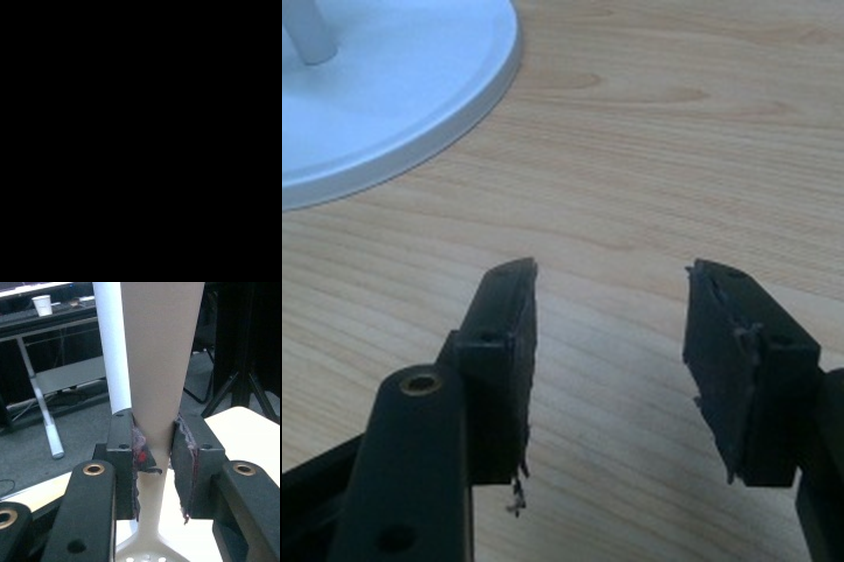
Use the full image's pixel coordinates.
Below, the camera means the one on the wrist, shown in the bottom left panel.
true distance point (x=270, y=486) to the utensil seen at (x=163, y=352):
0.046 meters
point (x=180, y=382) ↔ point (x=9, y=422) distance:
1.800 meters
Euclidean point (x=0, y=479)–point (x=104, y=476):
1.426 meters
estimated depth of the utensil seen at (x=163, y=352):
0.075 meters
sensor-to-point (x=247, y=472) distance:
0.073 meters
closest to lens, point (x=9, y=422) or point (x=180, y=382):
Point (x=180, y=382)
